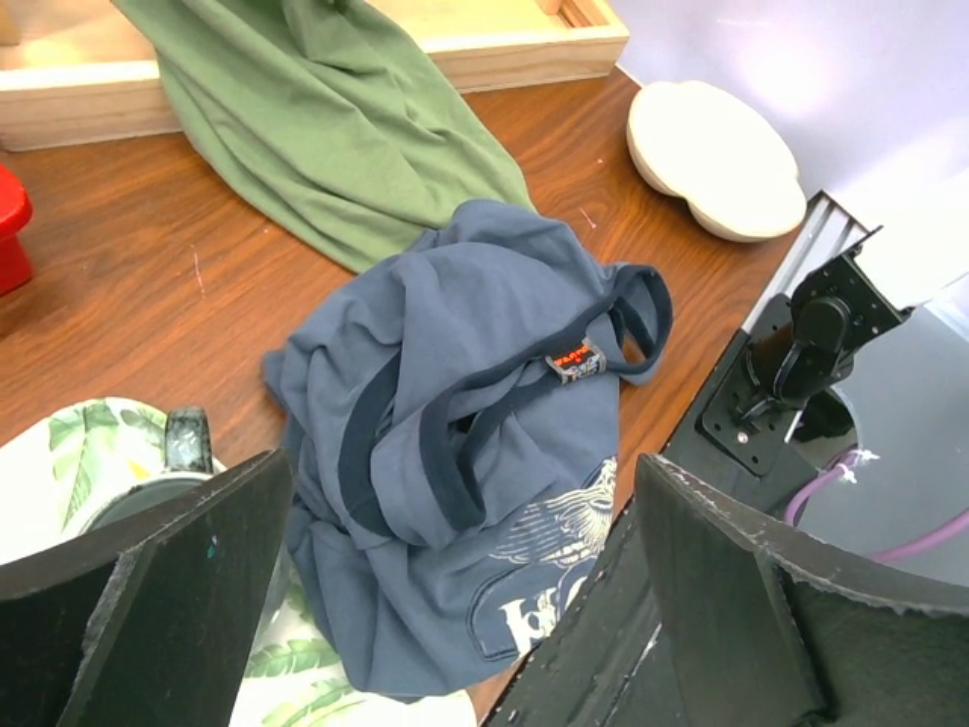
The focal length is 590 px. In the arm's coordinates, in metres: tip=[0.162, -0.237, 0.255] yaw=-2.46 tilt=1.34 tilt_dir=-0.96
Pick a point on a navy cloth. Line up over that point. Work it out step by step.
Navy cloth: pixel (426, 499)
Going straight down, the gripper lands at: (368, 580)
Offset right in the image ≈ 0.019 m
Offset up in the image ≈ 0.033 m
Image right, in the arm's axes = (cos(yaw), sin(yaw)) = (cos(-2.46), sin(-2.46)) = (-0.777, -0.630)
Image up, in the arm's axes = (-sin(yaw), cos(yaw)) = (0.630, -0.777)
Move = offset right × image right + offset up × image up = 0.019 × (-0.777, -0.630) + 0.033 × (0.630, -0.777) = (0.006, -0.038) m
Goal = tip + move = (0.162, -0.237) + (0.006, -0.038) = (0.168, -0.275) m
Length of the move = √(0.006² + (-0.038)²) = 0.038 m
Lined up to begin with (within 0.02 m)? 0.038 ≥ 0.02, so no
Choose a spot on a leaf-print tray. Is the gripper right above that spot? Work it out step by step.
Leaf-print tray: pixel (93, 450)
Going straight down, the gripper lands at: (368, 580)
Offset right in the image ≈ -0.159 m
Offset up in the image ≈ 0.070 m
Image right, in the arm's axes = (cos(yaw), sin(yaw)) = (cos(-2.46), sin(-2.46)) = (-0.777, -0.630)
Image up, in the arm's axes = (-sin(yaw), cos(yaw)) = (0.630, -0.777)
Move = offset right × image right + offset up × image up = -0.159 × (-0.777, -0.630) + 0.070 × (0.630, -0.777) = (0.168, 0.046) m
Goal = tip + move = (0.162, -0.237) + (0.168, 0.046) = (0.330, -0.191) m
Length of the move = √(0.168² + 0.046²) = 0.174 m
Lined up (within 0.02 m)? 0.174 ≥ 0.02, so no
